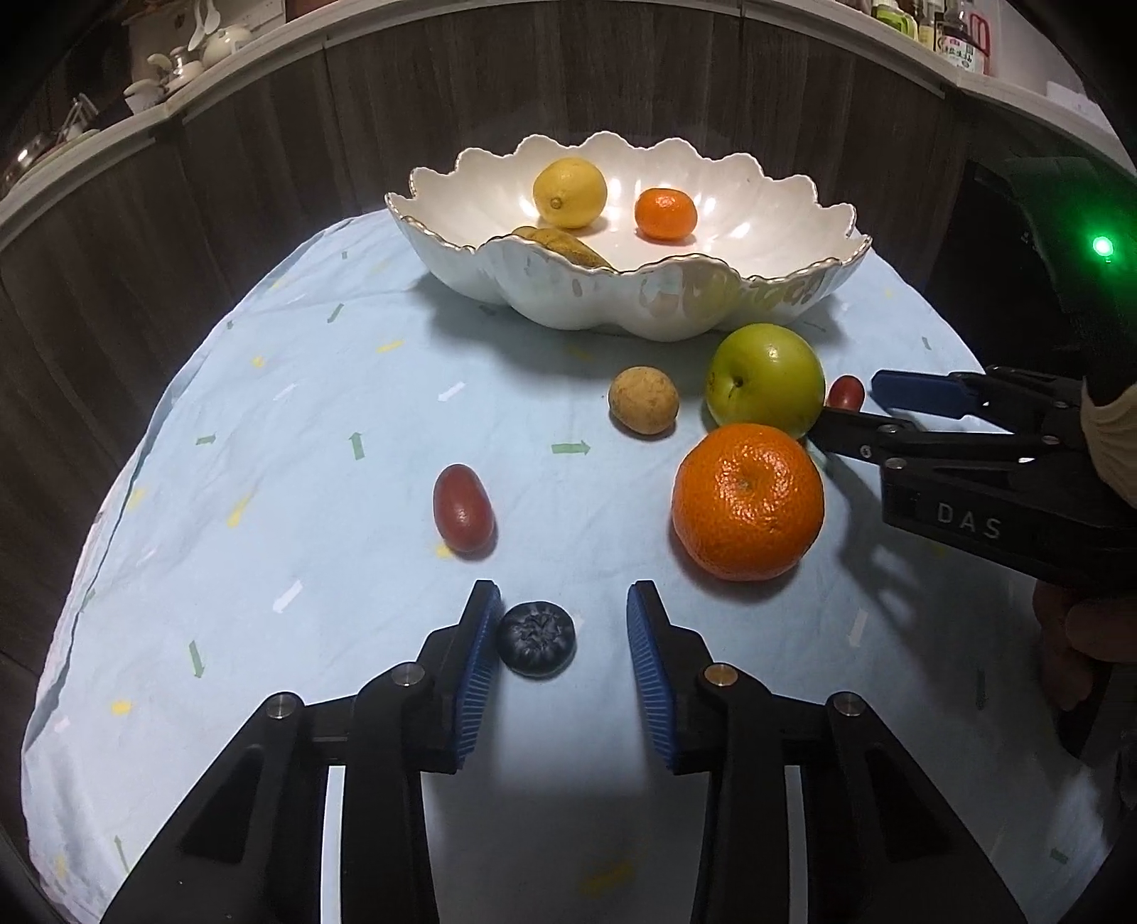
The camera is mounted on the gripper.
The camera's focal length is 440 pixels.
1. If a tape measure were stretched from the lemon at (570, 190) to the mandarin at (747, 498), which way would it unroll in the image, left or right?
a. left
b. right
b.
2. If y grows downward from the top of the photo, does the mandarin at (747, 498) have a smaller y than the lemon at (570, 190)?
a. yes
b. no
b.
3. If you numbered the lemon at (570, 190) and the green apple at (764, 377) from right to left, which would get number 1: the green apple at (764, 377) or the lemon at (570, 190)?
a. the green apple
b. the lemon
a.
4. Looking from the camera, where would a wedge on the green apple at (764, 377) stop it from drifting sideways into the brownish oval fruit at (463, 514), right or left?
a. left
b. right
a.
5. In which direction, leftward or rightward from the camera, would a sideways sweep of the mandarin at (747, 498) bring it into contact with the brownish oval fruit at (463, 514)?
a. rightward
b. leftward
b.
6. If you index the photo as a matrix with rows counted from the top, does the lemon at (570, 190) sit in an earlier row than the mandarin at (747, 498)?
a. yes
b. no
a.
